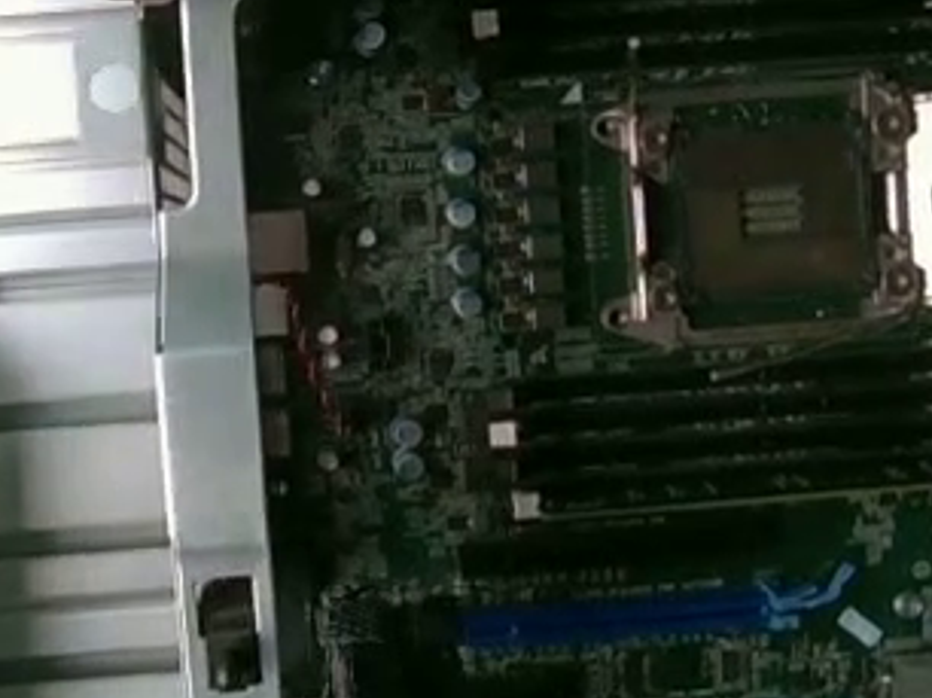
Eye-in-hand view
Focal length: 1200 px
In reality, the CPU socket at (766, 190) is 3.2 inches wide.
